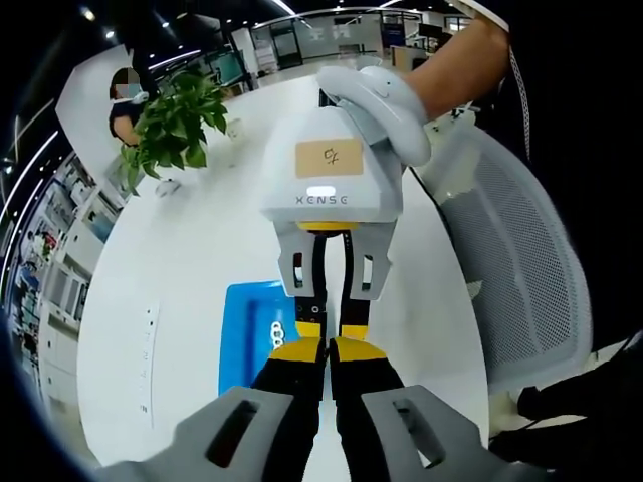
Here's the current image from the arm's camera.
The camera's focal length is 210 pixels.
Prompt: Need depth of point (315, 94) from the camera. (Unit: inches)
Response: Maybe 33.8 inches.

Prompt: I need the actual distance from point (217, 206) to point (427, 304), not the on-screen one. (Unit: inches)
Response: The distance is about 19.3 inches.

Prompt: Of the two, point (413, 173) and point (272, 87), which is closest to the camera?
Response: Point (413, 173).

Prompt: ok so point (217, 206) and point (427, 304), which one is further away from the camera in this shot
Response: The more distant is point (217, 206).

